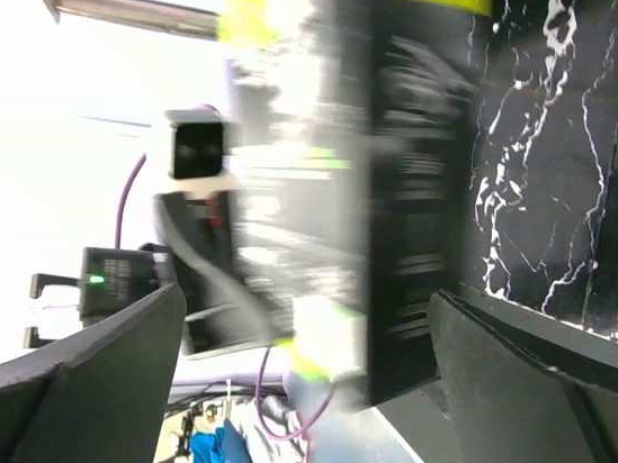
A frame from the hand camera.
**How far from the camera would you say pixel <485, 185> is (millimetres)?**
around 331 mm

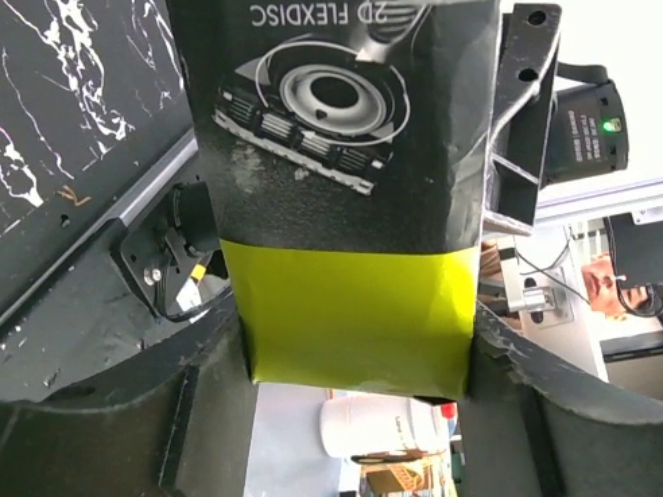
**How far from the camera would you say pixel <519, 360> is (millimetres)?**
around 93 mm

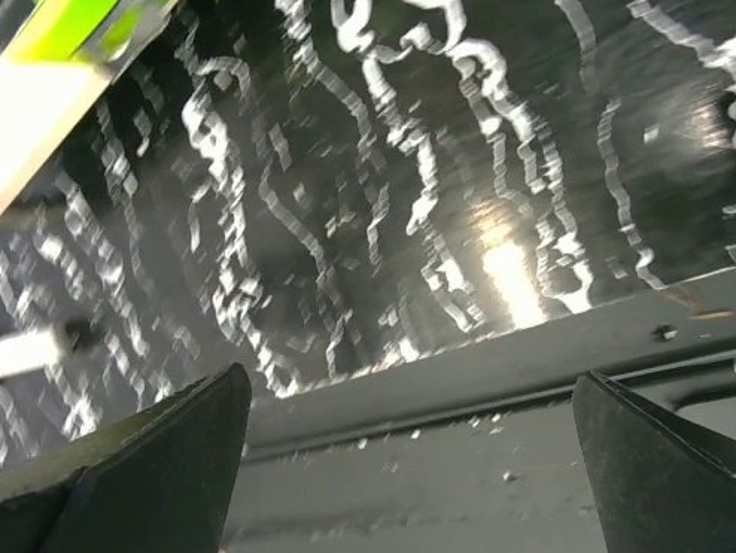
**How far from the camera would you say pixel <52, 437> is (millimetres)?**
around 593 mm

